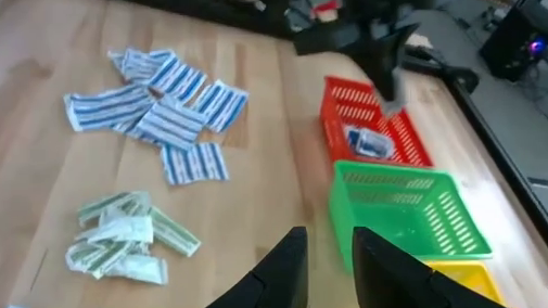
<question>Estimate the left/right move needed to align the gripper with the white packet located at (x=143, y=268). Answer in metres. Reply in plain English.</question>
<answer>Just about 0.139 m to the left.</answer>
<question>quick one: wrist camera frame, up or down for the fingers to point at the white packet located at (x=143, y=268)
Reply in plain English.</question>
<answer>It's down.</answer>
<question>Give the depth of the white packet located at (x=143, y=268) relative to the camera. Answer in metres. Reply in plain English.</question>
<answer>I'd say 0.279 m.</answer>
